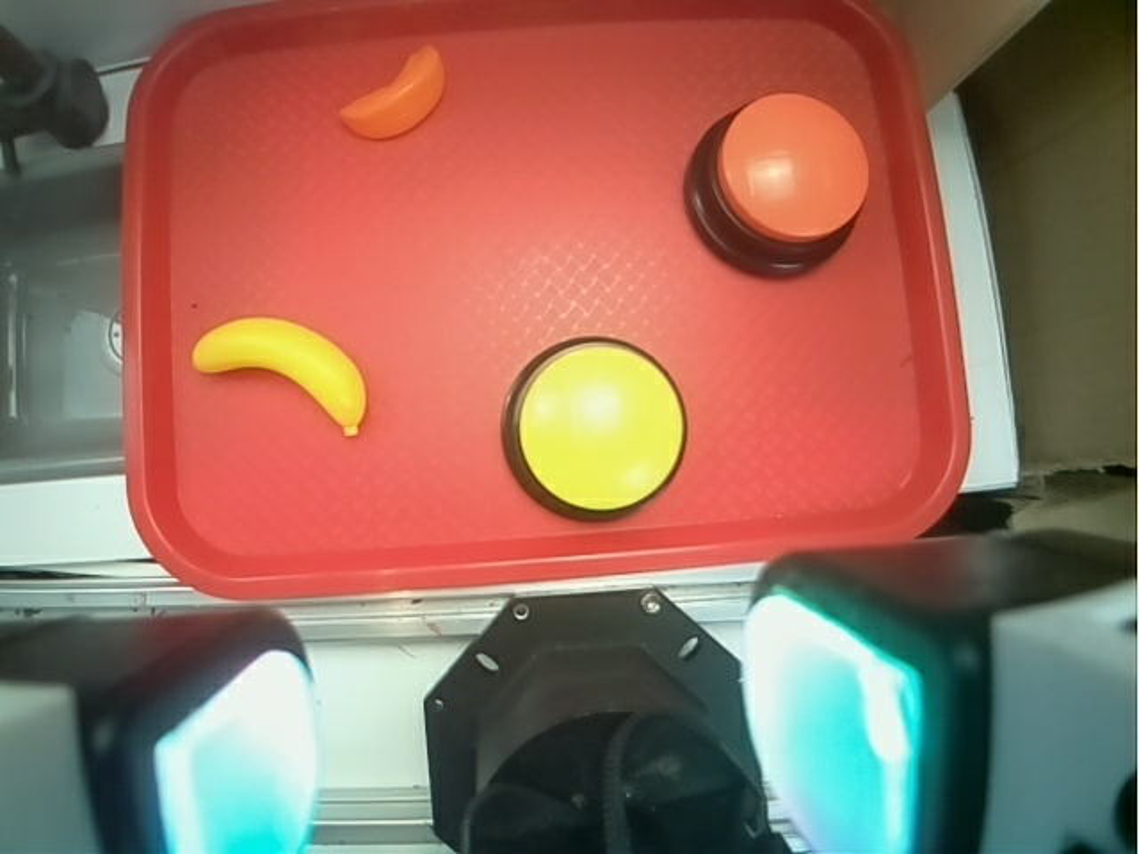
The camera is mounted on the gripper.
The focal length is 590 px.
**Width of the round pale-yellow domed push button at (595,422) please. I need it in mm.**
Somewhere near 83 millimeters.

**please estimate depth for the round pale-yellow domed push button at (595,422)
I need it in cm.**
Looks like 26.1 centimeters.

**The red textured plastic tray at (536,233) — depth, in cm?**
Looks like 29.6 centimeters.

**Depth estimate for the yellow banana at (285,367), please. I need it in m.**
That's 0.274 meters.

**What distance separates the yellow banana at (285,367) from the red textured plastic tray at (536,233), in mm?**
About 139 millimeters apart.

